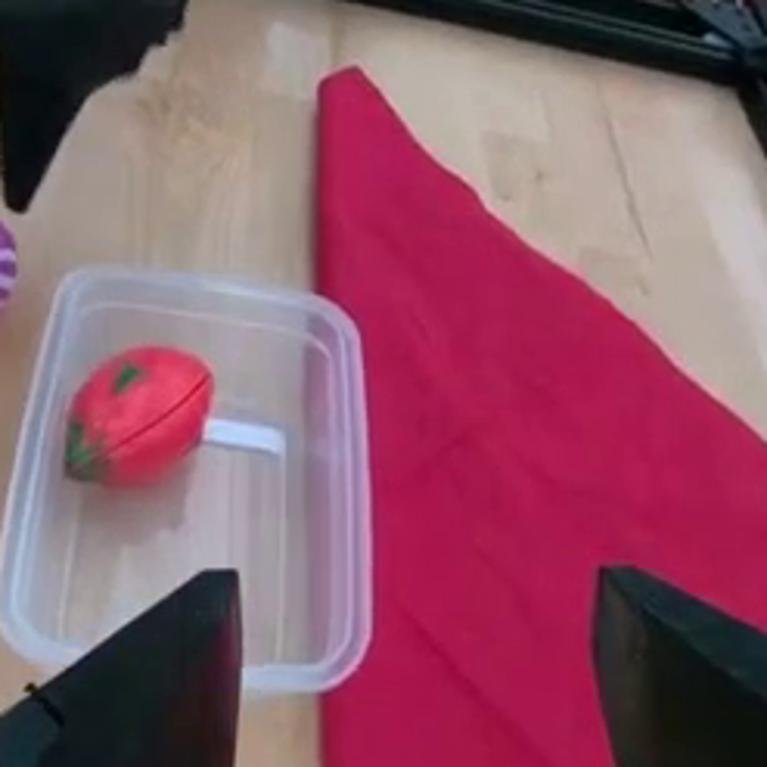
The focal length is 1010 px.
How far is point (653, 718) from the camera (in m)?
0.089
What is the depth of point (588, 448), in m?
0.468
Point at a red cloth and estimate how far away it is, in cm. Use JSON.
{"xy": [566, 464], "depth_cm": 45.9}
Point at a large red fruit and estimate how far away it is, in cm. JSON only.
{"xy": [138, 414], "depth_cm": 36.6}
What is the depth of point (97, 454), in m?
0.362
